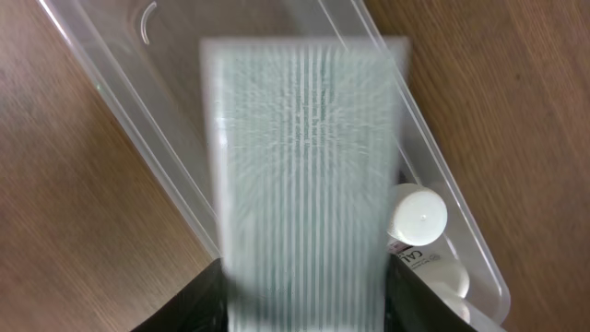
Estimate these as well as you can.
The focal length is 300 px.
Checking: how far is the point at (105, 285) from the point at (458, 185)?
1: 0.631 m
2: 0.085 m
3: 0.323 m
4: 0.166 m
3
how far away is the point at (458, 185) from the camera in this shot
1: 0.085 m
2: 0.275 m
3: 0.047 m
4: 0.153 m
2
farther from camera: the point at (566, 170) than the point at (251, 22)?
1: No
2: Yes
2
Estimate depth: the point at (483, 119).
1: 0.131 m
2: 0.063 m
3: 0.272 m
3
Find the depth of the point at (82, 150).
1: 0.443 m
2: 0.239 m
3: 0.821 m
2
Tell me the distance between the camera and the point at (267, 19).
1: 0.436 m
2: 0.244 m
3: 0.136 m
4: 0.076 m
2
Give me the range from the camera to the point at (105, 285).
1: 0.250 m
2: 0.173 m
3: 0.120 m
4: 0.083 m
1
